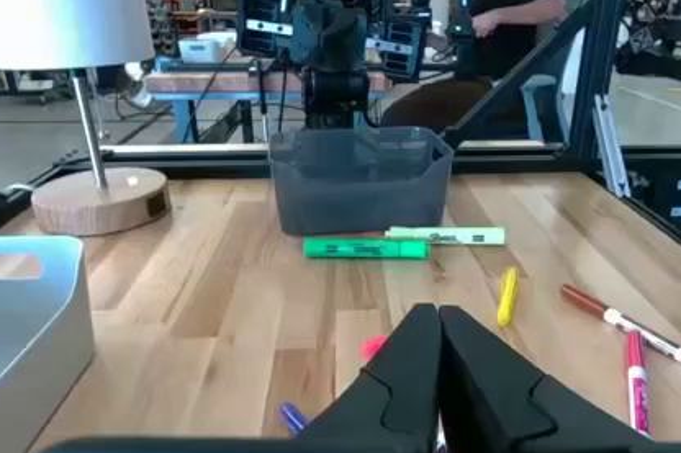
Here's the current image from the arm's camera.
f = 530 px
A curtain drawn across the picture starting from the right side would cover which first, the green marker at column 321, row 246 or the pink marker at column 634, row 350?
The pink marker
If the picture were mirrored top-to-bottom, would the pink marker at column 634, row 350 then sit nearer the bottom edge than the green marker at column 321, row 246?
No
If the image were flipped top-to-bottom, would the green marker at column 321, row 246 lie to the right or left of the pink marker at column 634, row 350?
Left
